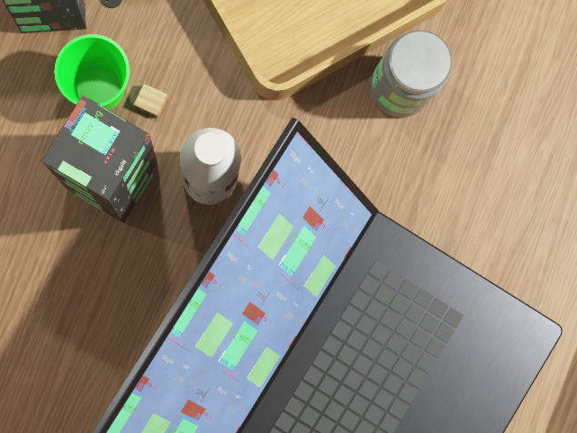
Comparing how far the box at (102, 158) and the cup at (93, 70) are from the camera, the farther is the cup.
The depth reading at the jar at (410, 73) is 1.17 metres.
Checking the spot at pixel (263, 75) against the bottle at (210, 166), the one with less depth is the bottle at (210, 166).
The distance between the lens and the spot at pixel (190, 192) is 1.23 metres.
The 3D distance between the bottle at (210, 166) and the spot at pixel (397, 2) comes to 0.35 metres.
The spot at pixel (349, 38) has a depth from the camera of 1.30 metres.
